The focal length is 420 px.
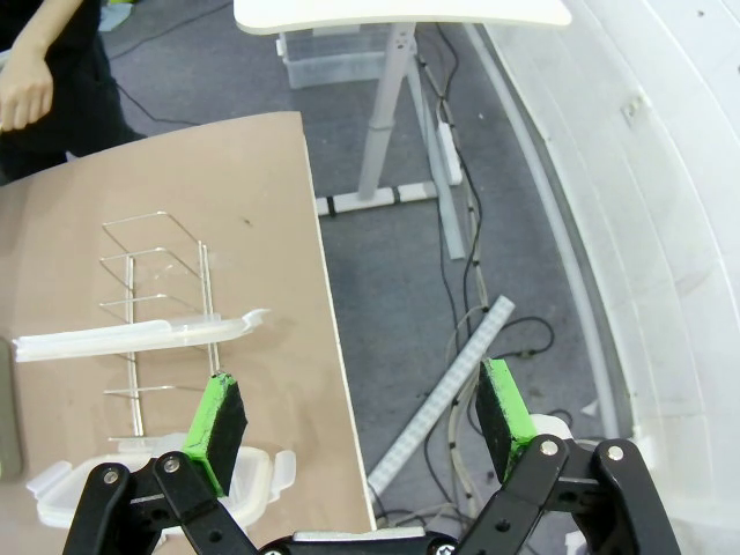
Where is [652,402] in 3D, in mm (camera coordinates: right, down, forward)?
(930, 381, 1133)

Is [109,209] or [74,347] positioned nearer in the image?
[74,347]

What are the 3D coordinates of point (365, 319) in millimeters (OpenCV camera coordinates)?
(-12, 103, 1328)

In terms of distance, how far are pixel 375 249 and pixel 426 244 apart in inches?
6.83

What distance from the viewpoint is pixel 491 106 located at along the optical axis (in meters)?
1.62

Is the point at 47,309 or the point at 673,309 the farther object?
the point at 673,309

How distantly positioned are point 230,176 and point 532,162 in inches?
55.70

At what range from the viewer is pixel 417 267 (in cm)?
138.5

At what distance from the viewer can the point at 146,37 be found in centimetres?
157.2

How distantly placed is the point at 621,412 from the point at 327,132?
1.48m

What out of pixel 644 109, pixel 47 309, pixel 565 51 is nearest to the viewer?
pixel 47 309

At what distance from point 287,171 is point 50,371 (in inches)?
13.94

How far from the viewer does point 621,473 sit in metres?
0.08

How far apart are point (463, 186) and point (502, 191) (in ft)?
0.52

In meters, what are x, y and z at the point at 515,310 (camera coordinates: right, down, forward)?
(0.494, 0.080, 1.379)

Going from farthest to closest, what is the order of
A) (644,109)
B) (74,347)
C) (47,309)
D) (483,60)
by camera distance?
1. (483,60)
2. (644,109)
3. (47,309)
4. (74,347)

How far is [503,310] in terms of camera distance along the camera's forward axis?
4.442 ft

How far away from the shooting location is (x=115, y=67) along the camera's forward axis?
151.4 centimetres

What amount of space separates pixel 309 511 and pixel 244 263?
0.836 ft

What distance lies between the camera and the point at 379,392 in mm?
1274

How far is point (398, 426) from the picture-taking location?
1249 mm

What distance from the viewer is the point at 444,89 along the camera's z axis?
161.8cm

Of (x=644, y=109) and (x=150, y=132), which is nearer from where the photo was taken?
(x=644, y=109)
